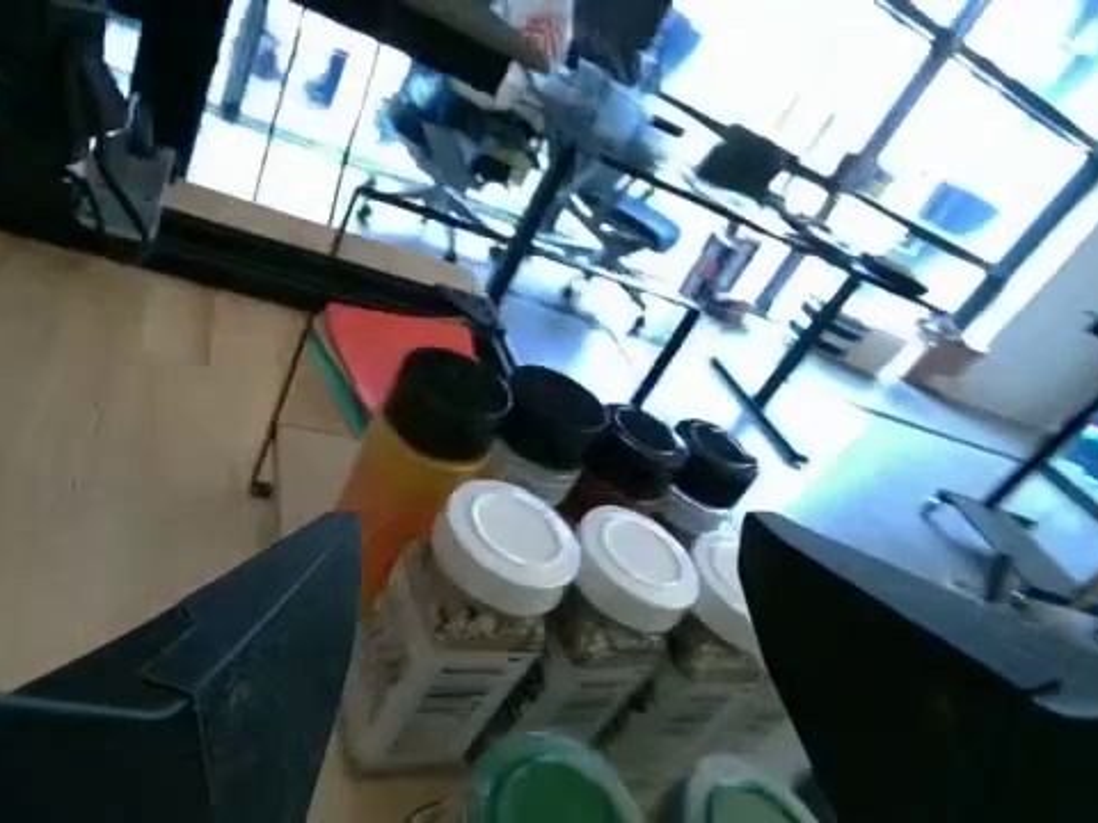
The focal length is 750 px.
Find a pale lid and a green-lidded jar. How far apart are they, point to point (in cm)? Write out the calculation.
Pale lid: pixel (504, 545), depth ≈ 22.0 cm
Green-lidded jar: pixel (545, 780), depth ≈ 16.1 cm
Gap across the image ≈ 4.2 cm
Depth gap = 22.0 − 16.1 = 5.9 cm
Distance = √(gap across the image² + depth gap²) = √(4.2² + 5.9²) = 7.2 cm
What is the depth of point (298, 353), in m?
0.537
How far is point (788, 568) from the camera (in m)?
0.092
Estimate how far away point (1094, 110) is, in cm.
373.0
